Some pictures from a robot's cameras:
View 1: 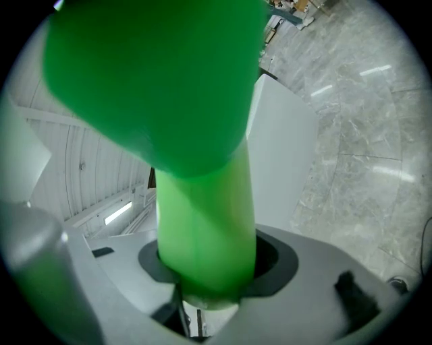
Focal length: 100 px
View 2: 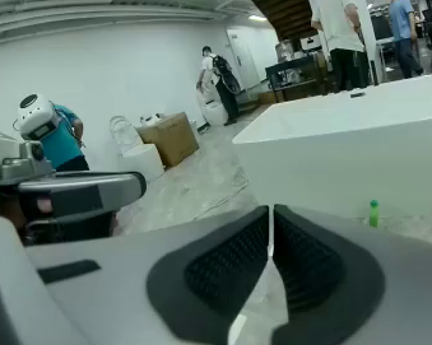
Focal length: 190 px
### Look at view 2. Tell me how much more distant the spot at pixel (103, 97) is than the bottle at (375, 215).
2.24 metres.

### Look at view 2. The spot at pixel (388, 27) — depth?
Approximately 1.91 metres.

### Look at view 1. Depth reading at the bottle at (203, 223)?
Depth: 0.05 metres.

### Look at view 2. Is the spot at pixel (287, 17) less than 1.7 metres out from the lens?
No.

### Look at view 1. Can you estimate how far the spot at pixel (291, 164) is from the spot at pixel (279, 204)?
~0.28 metres

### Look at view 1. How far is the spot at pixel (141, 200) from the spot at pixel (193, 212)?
Around 4.96 metres.

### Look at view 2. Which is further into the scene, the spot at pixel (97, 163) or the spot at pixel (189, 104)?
The spot at pixel (189, 104) is further away.

